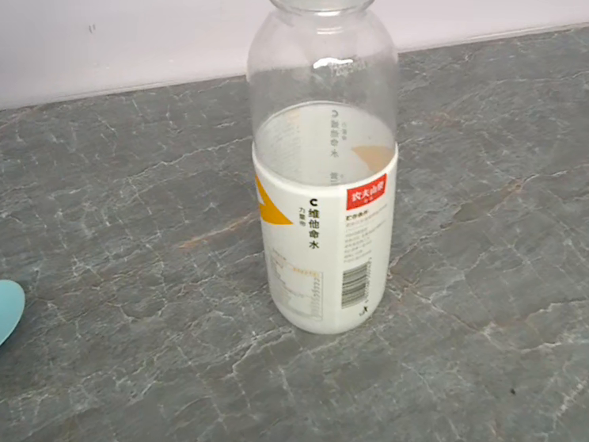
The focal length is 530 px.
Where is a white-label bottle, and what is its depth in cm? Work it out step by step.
Pixel: (324, 205)
Edges: (252, 133), (394, 126)
Apparent size = sqrt((394 - 252)**2 + (133 - 126)**2) = 142 px
Physical size ~ 6.0 cm
Depth = focal length * physical size / apparent size = 530 * 6.0 / 142 = 22.4 cm
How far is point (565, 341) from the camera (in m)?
0.30
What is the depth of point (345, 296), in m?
0.27
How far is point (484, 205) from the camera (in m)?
0.38
